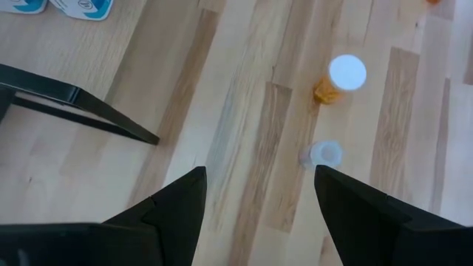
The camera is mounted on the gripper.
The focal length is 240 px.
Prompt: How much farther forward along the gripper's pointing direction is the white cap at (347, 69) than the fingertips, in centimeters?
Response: about 19.6 centimeters

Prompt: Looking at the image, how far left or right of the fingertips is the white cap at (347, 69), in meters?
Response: right: 0.118 meters

